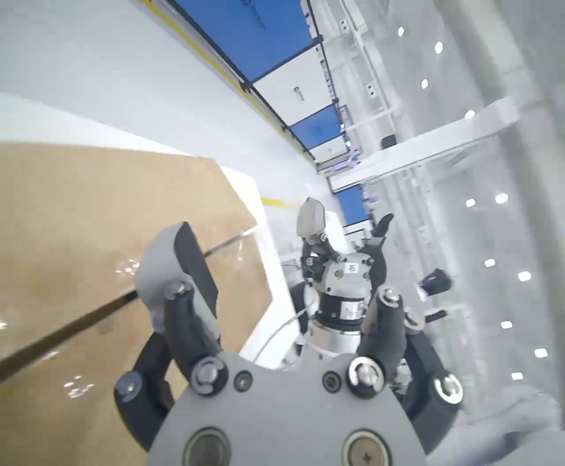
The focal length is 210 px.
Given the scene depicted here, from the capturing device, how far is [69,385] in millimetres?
102

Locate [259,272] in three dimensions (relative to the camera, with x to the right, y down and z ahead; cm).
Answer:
(-4.4, 6.2, 32.8)

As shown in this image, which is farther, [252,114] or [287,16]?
[252,114]

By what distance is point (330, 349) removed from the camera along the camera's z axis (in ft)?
0.806

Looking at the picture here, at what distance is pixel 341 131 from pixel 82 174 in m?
5.386

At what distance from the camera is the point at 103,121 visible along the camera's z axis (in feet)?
3.112

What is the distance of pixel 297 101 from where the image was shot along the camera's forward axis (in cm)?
336.3

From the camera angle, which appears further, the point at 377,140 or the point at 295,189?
the point at 377,140

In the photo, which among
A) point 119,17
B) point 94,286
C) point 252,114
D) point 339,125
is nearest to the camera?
point 94,286

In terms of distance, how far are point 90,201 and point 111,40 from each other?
65.91 inches

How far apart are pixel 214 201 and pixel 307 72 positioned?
336.4cm

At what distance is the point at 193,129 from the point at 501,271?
7752 millimetres

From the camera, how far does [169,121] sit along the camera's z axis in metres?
1.361

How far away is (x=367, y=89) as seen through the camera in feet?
21.675

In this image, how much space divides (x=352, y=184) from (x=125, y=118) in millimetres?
7212

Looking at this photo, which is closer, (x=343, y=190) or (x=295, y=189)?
(x=295, y=189)

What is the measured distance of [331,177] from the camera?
7498 millimetres

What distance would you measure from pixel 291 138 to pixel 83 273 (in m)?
4.864

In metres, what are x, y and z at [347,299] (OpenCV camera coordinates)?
(0.070, 0.078, 0.248)

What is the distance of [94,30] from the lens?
39.15 inches

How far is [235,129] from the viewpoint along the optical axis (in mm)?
2235

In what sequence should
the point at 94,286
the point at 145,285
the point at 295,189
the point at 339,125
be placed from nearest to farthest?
the point at 145,285 < the point at 94,286 < the point at 295,189 < the point at 339,125

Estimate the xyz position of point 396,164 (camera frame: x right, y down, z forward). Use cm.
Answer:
(339.8, -216.5, 659.3)
